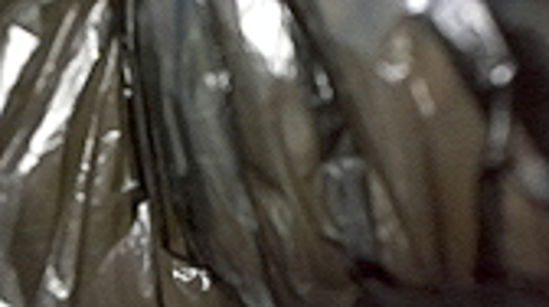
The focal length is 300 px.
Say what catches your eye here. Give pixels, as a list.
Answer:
- bag (204,148)

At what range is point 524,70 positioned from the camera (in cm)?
9.9
